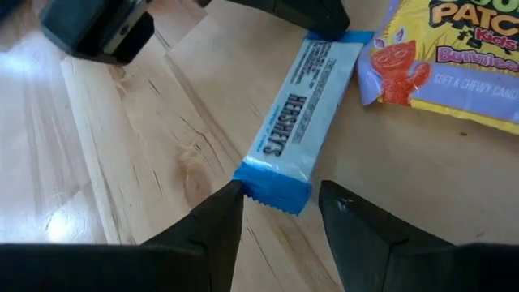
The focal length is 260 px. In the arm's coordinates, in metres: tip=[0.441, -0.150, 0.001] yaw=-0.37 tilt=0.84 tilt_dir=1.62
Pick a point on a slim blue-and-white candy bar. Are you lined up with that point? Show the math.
Slim blue-and-white candy bar: pixel (276, 167)
Spot straight below the gripper: (285, 193)
Error right in the picture ≈ 0.000 m
Error up in the picture ≈ 0.008 m
Picture right, in the arm's axes = (cos(yaw), sin(yaw)) = (cos(-0.37), sin(-0.37)) = (0.932, -0.362)
Picture up, in the arm's axes = (-sin(yaw), cos(yaw)) = (0.362, 0.932)
Move = error right × picture right + error up × picture up = 0.000 × (0.932, -0.362) + 0.008 × (0.362, 0.932) = (0.003, 0.007) m
Goal = tip + move = (0.441, -0.150) + (0.003, 0.007) = (0.444, -0.143) m
Length of the move = √(0.003² + 0.007²) = 0.008 m
Lined up (within 0.02 m)? 0.008 < 0.02, so yes
